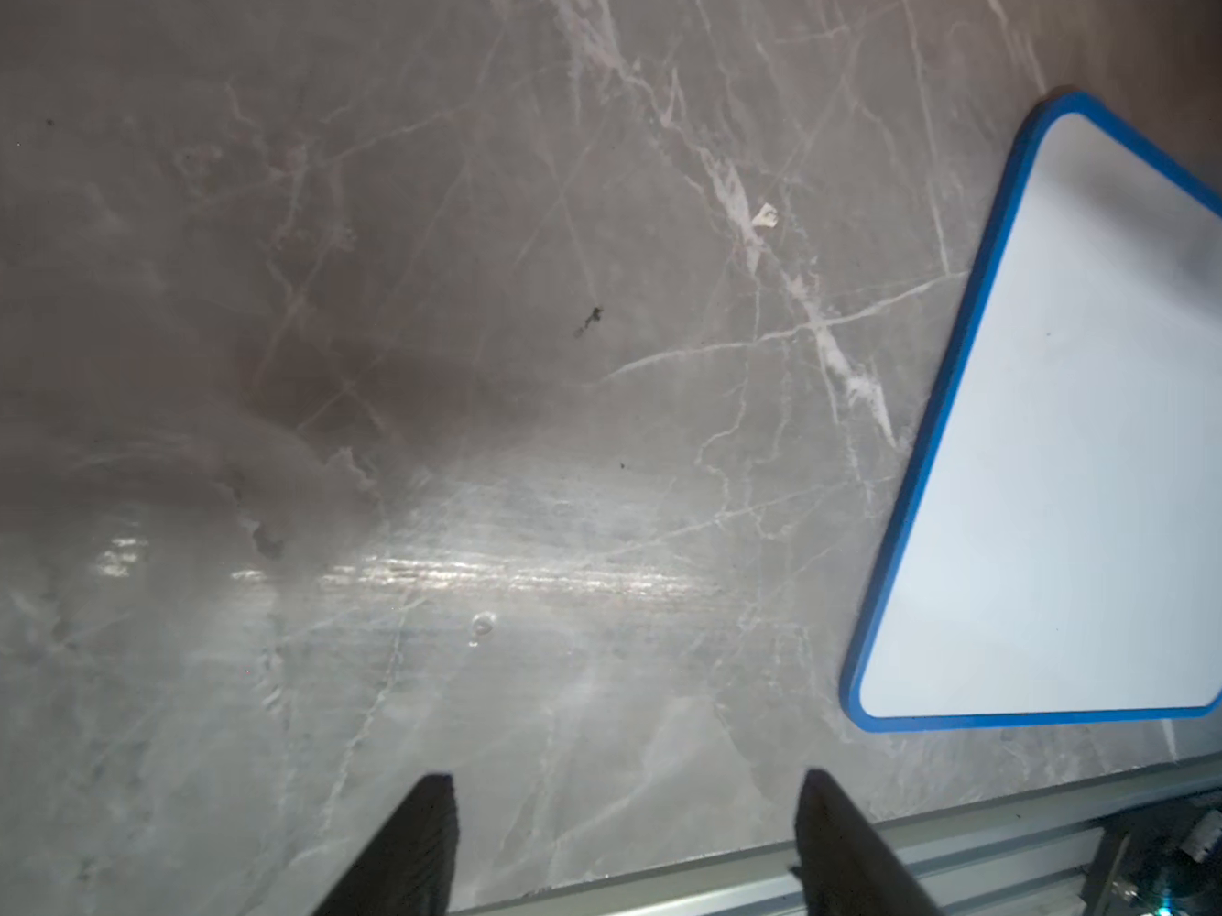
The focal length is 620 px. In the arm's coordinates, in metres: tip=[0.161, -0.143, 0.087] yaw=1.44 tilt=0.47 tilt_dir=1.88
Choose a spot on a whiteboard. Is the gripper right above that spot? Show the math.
Whiteboard: at (1133, 423)
Spot straight below the gripper: (510, 591)
Offset right in the image ≈ 0.259 m
Offset up in the image ≈ 0.017 m
Image right, in the arm's axes = (cos(yaw), sin(yaw)) = (cos(1.44), sin(1.44)) = (0.130, 0.991)
Image up, in the arm's axes = (-sin(yaw), cos(yaw)) = (-0.991, 0.130)
Move = offset right × image right + offset up × image up = 0.259 × (0.130, 0.991) + 0.017 × (-0.991, 0.130) = (0.017, 0.259) m
New position = tip + move = (0.161, -0.143) + (0.017, 0.259) = (0.178, 0.116) m
Distance to move = √(0.017² + 0.259²) = 0.260 m
Lined up (within 0.02 m)? 0.260 ≥ 0.02, so no
